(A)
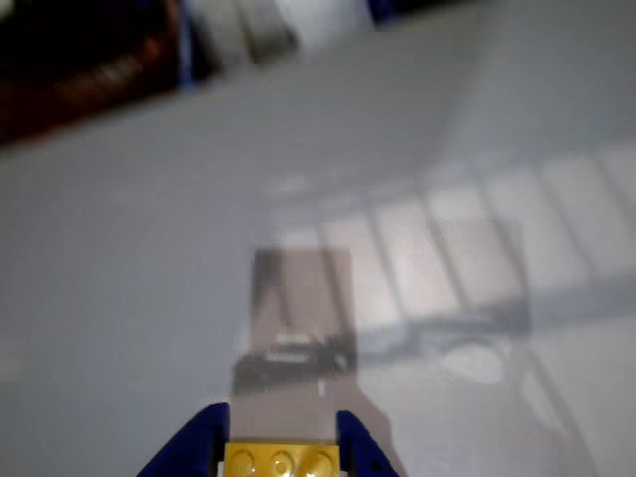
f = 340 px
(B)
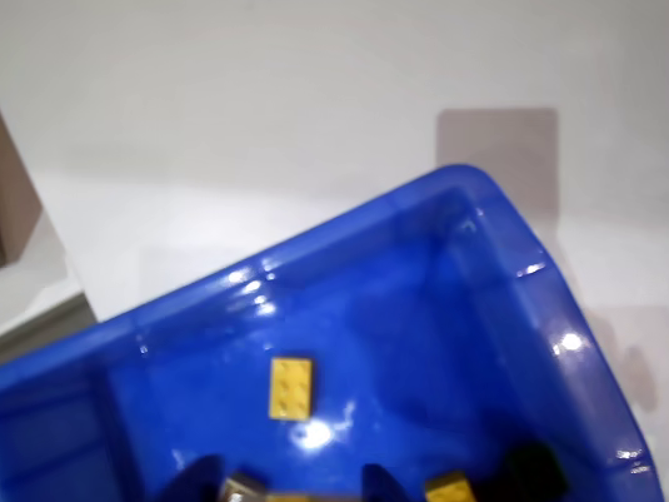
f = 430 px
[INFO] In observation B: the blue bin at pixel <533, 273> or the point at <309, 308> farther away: The point at <309, 308>.
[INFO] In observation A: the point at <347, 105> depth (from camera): 22.1 cm.
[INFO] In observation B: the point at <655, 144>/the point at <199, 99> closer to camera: The point at <655, 144>.
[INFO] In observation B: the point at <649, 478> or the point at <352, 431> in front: The point at <649, 478>.
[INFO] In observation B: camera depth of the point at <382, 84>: 20.4 cm.
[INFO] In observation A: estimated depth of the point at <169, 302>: 20.1 cm.
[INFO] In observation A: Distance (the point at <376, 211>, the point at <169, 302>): 12.9 cm.
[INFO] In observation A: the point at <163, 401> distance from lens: 18.0 cm.
